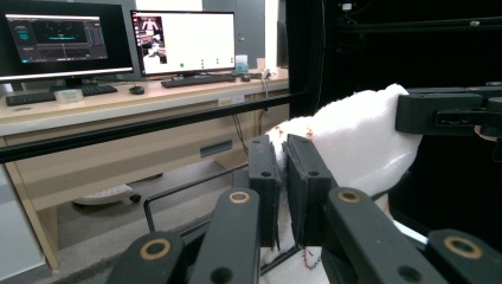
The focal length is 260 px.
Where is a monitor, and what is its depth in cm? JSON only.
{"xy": [185, 42], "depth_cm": 154.1}
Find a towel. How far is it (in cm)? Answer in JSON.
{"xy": [368, 152], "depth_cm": 16.4}
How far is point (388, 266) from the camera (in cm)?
3.8
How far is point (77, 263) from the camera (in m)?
1.227
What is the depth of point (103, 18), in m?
1.333
